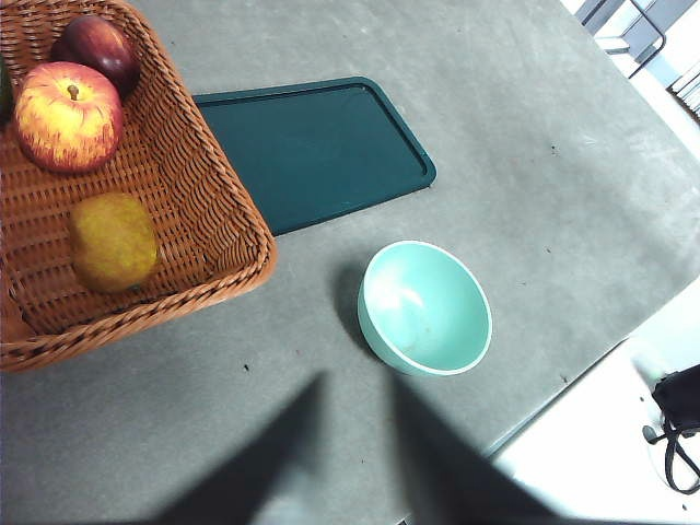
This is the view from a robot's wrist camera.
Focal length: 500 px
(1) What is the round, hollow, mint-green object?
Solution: It is a bowl.
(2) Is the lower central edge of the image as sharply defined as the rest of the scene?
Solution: No, the lower central edge appears blurred, whereas most of the scene is reasonably clear.
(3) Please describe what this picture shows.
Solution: The picture shows a grey tabletop holding a brown woven basket of fruit, a flat dark teal tray and an empty mint-green bowl.
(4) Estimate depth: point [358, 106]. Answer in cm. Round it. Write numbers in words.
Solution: fifty-eight centimetres
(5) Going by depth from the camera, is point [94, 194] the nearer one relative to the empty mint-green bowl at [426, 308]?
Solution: yes
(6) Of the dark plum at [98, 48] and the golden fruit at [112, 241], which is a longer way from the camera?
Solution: the dark plum
